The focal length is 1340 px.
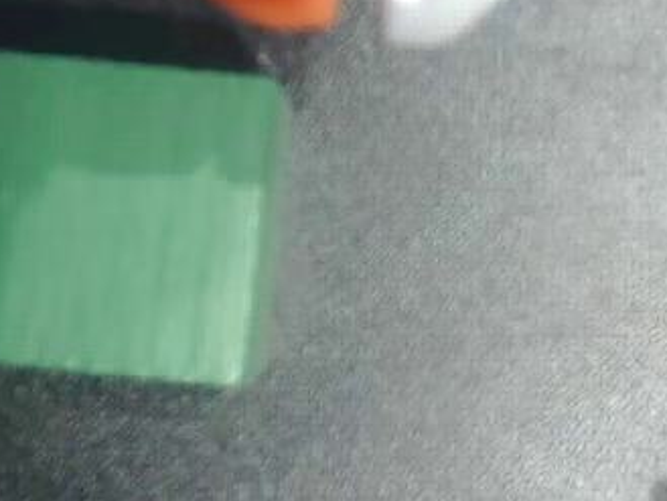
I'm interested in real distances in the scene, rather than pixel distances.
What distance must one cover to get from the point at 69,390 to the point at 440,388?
44 mm

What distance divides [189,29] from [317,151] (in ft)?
0.069

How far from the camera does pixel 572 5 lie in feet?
0.510

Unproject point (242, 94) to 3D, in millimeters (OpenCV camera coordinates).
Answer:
(-9, -15, 131)

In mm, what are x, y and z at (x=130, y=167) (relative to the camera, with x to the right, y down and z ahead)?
(-20, -8, 131)

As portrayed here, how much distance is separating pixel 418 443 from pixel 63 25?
65 mm

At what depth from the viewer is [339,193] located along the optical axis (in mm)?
157

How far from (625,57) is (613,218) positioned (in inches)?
0.75

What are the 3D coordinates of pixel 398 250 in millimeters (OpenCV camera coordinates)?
(8, 0, 156)

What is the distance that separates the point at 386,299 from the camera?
15.6 cm

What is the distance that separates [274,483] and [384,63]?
5.1cm

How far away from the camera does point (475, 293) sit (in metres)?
0.156

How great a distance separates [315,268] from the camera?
0.157 meters

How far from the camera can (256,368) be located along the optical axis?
143 mm

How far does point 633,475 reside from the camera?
15.4 centimetres

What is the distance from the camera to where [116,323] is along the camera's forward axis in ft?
0.429

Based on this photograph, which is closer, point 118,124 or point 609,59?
point 118,124

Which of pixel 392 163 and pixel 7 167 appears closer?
pixel 7 167

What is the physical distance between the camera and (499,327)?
0.155 metres

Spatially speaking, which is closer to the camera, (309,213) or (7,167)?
(7,167)

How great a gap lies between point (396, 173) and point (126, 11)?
38 millimetres
